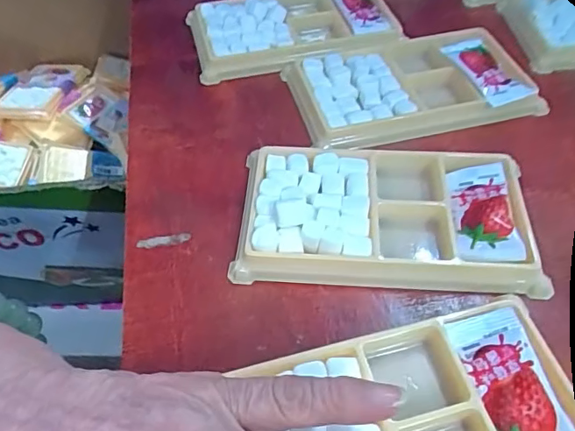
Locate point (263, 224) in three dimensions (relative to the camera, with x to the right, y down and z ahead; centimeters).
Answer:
(-1.1, 0.4, 22.9)

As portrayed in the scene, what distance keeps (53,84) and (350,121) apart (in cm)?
54.6

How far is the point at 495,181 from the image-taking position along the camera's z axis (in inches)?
9.65

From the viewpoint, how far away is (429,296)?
222 mm

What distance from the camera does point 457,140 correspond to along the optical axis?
28.9cm

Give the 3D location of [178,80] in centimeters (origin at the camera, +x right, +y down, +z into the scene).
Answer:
(-6.9, -8.6, 32.2)

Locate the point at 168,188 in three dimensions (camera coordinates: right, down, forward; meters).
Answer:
(-0.062, -0.014, 0.264)

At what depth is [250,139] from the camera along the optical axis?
0.926 feet

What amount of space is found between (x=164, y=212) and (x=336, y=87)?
0.406 feet

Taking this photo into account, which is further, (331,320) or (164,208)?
(164,208)

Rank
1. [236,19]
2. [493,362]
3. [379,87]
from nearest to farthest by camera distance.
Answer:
[493,362], [379,87], [236,19]

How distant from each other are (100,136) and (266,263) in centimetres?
48.8

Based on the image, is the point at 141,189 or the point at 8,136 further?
the point at 8,136

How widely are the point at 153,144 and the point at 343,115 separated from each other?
107 millimetres

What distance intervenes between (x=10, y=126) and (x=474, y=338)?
0.643 metres

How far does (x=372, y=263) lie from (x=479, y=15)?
0.246 meters

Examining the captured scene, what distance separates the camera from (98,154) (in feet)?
2.086

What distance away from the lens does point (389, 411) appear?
0.505 feet

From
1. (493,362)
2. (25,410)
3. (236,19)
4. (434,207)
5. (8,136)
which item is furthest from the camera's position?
(8,136)

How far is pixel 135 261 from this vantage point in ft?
0.775

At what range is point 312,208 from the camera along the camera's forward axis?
0.239 m

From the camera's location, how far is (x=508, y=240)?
222mm

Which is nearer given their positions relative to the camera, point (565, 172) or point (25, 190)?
point (565, 172)
